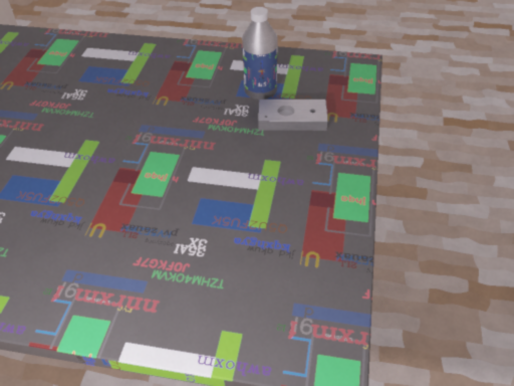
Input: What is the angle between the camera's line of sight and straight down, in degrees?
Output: 43 deg
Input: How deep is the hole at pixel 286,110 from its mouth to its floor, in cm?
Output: 1.1 cm
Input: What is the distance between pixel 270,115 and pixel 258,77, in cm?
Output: 8.5 cm
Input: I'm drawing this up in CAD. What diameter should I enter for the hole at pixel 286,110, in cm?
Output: 3.1 cm
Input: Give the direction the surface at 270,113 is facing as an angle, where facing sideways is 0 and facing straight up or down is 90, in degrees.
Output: 89 deg
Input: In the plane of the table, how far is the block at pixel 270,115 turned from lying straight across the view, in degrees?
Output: 2 deg
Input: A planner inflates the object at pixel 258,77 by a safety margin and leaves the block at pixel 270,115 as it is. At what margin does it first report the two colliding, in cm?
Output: 2.9 cm
